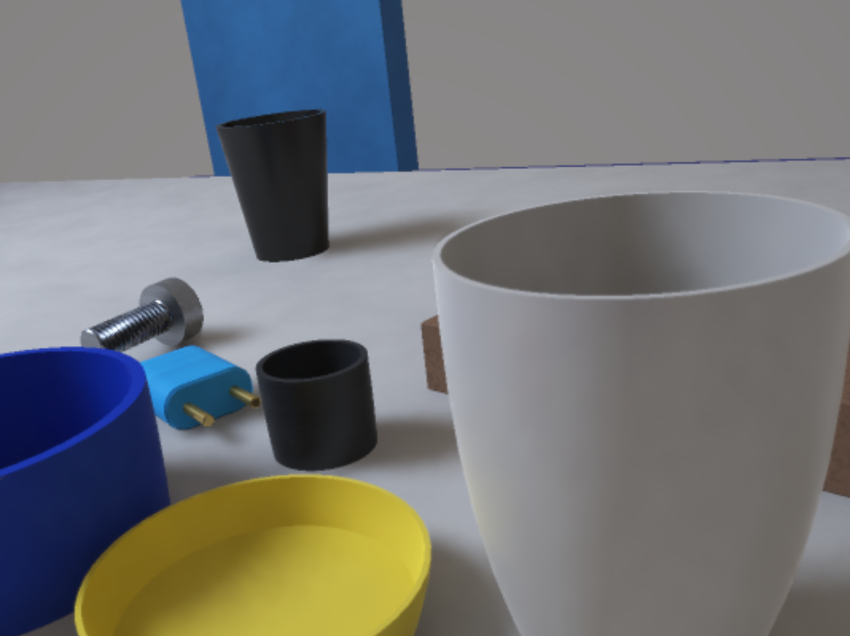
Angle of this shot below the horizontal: 19 degrees
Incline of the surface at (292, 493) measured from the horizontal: 77 degrees
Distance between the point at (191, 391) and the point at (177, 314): 94 mm
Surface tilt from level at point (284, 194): 83 degrees
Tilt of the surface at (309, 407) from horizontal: 90 degrees
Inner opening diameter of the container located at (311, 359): 32 mm
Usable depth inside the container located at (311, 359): 28 mm
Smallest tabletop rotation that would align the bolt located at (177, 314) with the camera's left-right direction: 59 degrees
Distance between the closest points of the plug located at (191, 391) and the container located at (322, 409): 15 mm
